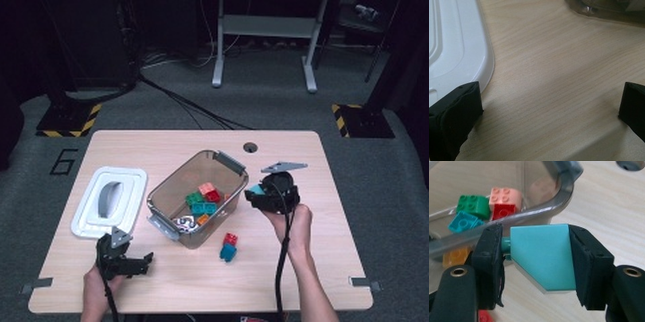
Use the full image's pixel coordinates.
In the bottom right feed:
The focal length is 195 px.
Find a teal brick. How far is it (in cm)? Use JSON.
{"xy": [464, 222], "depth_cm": 27.8}
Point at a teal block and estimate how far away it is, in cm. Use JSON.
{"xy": [543, 256], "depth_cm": 9.2}
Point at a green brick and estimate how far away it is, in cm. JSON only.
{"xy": [473, 205], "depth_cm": 28.8}
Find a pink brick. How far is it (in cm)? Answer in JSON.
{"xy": [505, 198], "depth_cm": 29.6}
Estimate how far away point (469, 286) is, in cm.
6.3
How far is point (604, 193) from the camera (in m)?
0.314
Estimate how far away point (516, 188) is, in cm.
32.7
